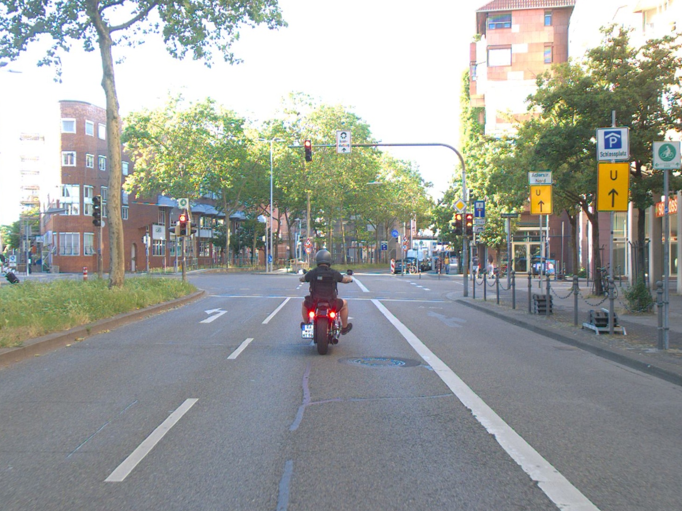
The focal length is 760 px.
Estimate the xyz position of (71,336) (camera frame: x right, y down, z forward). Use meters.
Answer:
(-4.71, 1.36, 13.29)

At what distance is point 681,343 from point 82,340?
10287 millimetres

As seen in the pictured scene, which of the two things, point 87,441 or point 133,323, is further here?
point 133,323

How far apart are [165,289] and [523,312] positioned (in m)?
11.0

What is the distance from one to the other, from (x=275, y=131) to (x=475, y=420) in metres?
64.1

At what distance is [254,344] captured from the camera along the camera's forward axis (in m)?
13.3

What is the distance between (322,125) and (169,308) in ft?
161

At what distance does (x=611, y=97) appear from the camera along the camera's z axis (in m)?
17.8

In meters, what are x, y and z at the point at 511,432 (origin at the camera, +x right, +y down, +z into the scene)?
(1.51, 1.50, 6.72)

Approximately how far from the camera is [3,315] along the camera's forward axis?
45.1ft

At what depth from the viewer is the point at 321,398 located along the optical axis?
8.33 m

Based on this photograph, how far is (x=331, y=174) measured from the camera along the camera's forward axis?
72126 mm

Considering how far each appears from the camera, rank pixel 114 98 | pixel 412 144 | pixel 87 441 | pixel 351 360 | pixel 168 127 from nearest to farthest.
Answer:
1. pixel 87 441
2. pixel 351 360
3. pixel 114 98
4. pixel 412 144
5. pixel 168 127

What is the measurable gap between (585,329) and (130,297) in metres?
11.2

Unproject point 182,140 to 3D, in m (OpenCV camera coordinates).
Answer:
(-14.79, -10.22, 70.91)

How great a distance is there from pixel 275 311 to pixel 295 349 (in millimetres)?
8123

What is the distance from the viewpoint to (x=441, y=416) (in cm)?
734

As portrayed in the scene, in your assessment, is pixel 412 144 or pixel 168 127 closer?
pixel 412 144

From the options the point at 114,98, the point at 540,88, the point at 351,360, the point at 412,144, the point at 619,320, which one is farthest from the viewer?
the point at 412,144

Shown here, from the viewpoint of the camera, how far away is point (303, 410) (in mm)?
7583

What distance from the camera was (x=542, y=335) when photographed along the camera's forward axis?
1552cm

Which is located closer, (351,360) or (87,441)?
(87,441)

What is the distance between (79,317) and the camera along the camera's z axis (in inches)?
587
